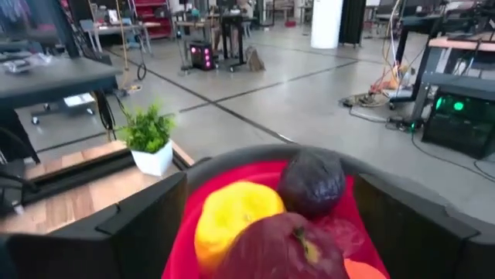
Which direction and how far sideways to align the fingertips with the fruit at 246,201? Roughly 0.013 m left for the fruit at 246,201.
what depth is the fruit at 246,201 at Looks like 0.195 m.
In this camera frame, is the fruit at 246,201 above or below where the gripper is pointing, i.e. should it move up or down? Camera frame says down.
